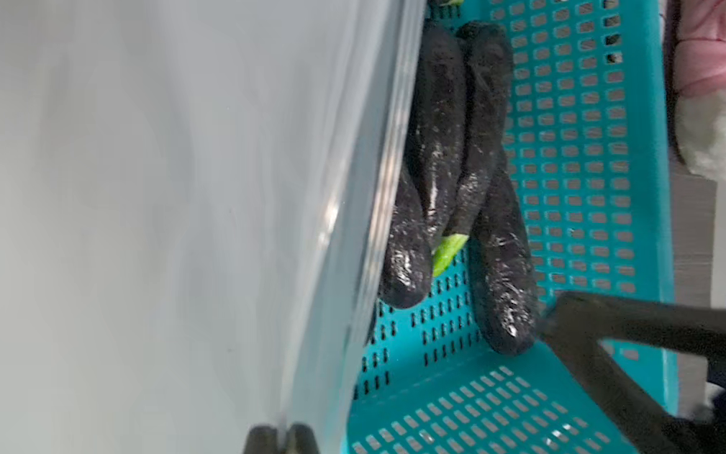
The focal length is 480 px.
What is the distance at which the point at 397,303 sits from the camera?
30.4 cm

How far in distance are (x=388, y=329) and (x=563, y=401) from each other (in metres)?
0.127

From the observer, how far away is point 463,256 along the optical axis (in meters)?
0.381

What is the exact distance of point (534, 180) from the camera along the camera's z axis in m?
0.375

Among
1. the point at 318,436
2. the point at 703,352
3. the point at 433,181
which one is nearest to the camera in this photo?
the point at 318,436

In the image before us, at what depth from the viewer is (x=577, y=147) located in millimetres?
353

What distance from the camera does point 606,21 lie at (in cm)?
32.4

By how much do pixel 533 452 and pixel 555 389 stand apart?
0.061 m

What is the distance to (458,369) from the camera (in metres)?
0.383

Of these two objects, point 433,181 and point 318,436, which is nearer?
point 318,436

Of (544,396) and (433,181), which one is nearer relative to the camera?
(433,181)

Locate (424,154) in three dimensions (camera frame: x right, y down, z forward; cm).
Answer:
(3.4, -4.3, 30.3)

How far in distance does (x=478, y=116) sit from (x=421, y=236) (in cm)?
8.6

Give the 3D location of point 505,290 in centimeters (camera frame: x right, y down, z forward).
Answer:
(9.3, 3.9, 36.2)

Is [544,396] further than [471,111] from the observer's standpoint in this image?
Yes

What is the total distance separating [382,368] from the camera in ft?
1.123

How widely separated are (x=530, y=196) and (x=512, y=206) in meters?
0.026

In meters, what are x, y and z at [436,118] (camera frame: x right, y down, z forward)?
(0.041, -0.062, 0.297)

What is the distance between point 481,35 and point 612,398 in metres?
0.230

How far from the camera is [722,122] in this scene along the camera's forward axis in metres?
0.499

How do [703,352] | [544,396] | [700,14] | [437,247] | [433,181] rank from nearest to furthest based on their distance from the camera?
[703,352] → [433,181] → [437,247] → [544,396] → [700,14]

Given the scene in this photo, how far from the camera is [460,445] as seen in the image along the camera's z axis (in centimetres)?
32.6

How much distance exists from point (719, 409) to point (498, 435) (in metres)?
0.188
